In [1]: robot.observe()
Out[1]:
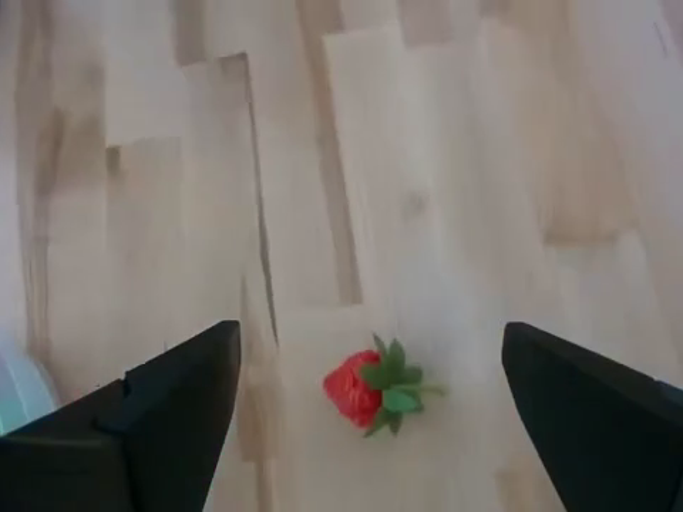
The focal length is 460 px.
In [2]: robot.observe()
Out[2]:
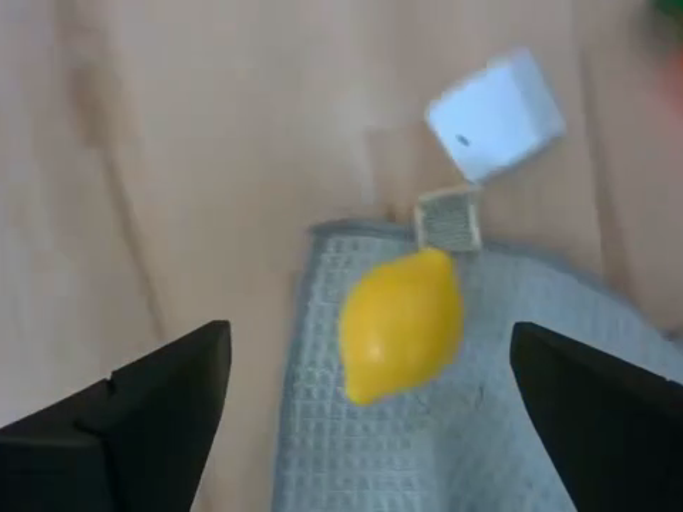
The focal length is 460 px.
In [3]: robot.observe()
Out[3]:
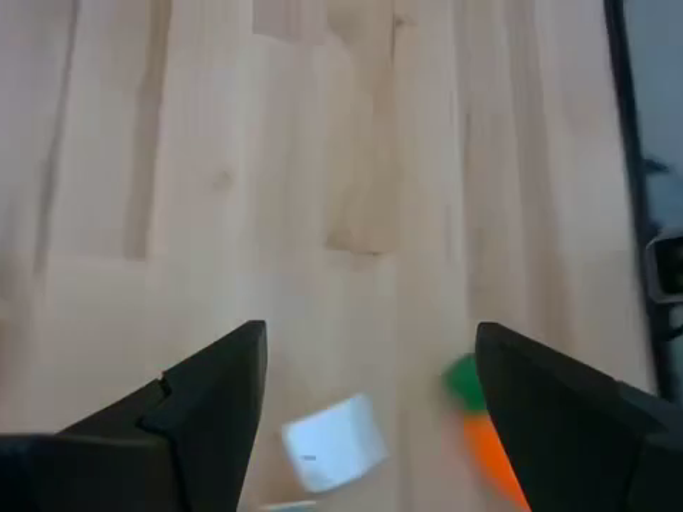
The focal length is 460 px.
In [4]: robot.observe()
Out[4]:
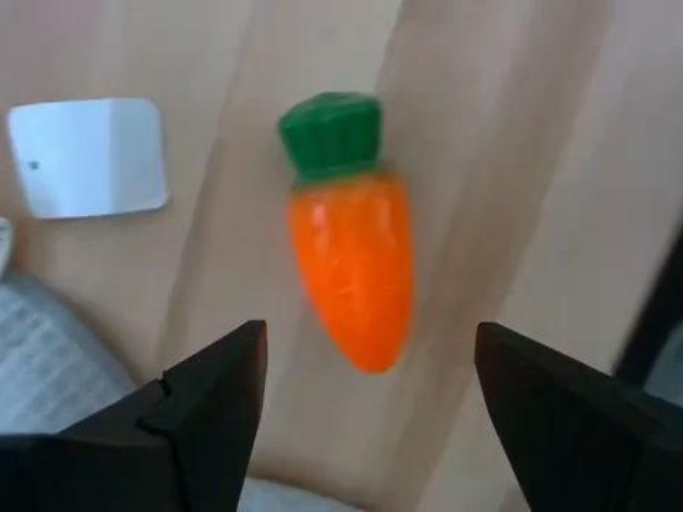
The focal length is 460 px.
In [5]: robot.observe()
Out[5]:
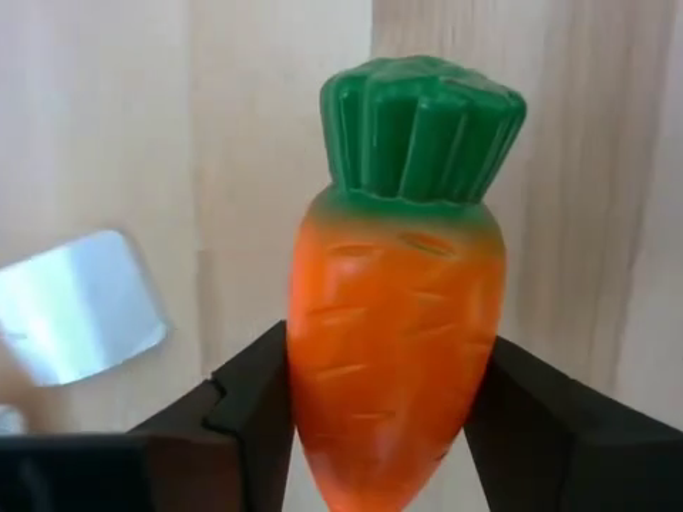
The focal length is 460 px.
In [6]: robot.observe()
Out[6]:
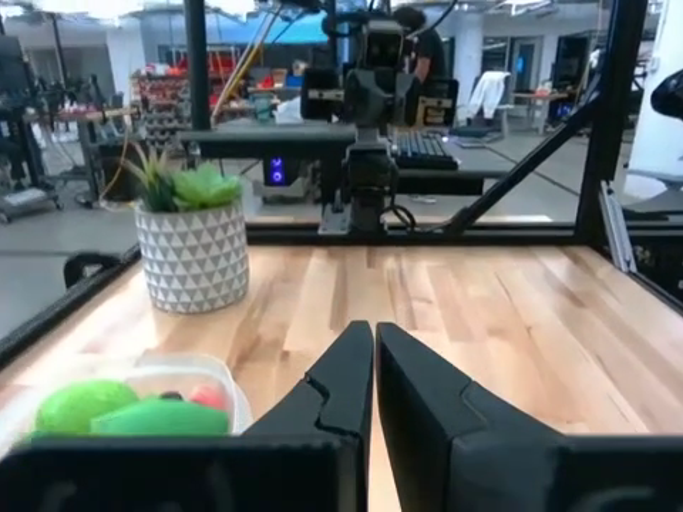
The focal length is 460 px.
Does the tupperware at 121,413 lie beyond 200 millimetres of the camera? yes
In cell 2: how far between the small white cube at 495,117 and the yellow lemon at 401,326 111 millimetres
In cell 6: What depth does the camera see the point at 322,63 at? 533 millimetres
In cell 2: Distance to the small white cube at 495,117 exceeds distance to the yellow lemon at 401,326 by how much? 37 millimetres
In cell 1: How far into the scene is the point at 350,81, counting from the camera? 286 millimetres
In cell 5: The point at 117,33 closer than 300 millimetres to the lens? yes
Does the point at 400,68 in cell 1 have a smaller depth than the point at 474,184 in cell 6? yes
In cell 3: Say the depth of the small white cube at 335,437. 269 millimetres
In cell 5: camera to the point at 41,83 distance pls 144 millimetres
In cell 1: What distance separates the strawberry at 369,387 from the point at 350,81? 183 millimetres
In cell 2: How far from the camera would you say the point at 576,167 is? 226 millimetres
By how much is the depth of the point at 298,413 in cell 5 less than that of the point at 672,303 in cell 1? 142 millimetres
